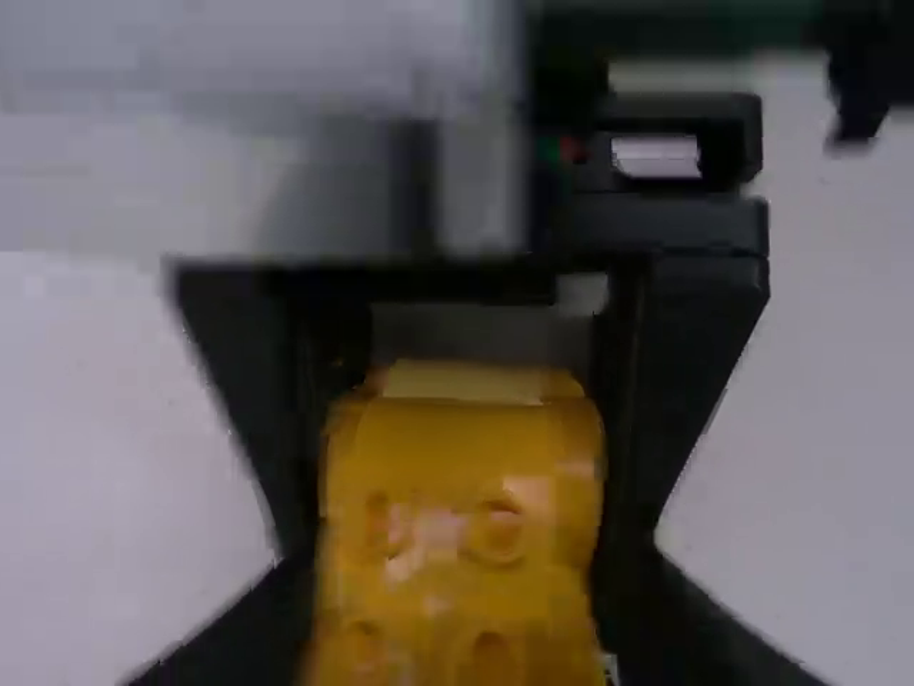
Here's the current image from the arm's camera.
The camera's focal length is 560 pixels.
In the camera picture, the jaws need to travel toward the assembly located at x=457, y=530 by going up.
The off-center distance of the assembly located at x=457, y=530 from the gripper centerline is 0.2 cm left.
